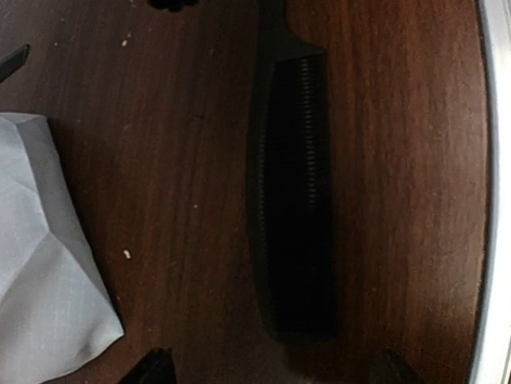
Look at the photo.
<question>Would a coin placed midway between the slim black comb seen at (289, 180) and the white pouch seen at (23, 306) be on the right of the white pouch in the photo?</question>
<answer>yes</answer>
<question>Looking from the camera, on which side of the white pouch would you fail to find the slim black comb, right or left?</question>
<answer>left</answer>
<question>In a Cartesian frame with y pointing up over the image, would subtracting the y of the white pouch from the y of the slim black comb give a negative or positive number?</question>
<answer>positive</answer>
<question>Rotating the picture 90 degrees counterclockwise, which would sit farther right, the slim black comb or the white pouch?</question>
<answer>the white pouch</answer>
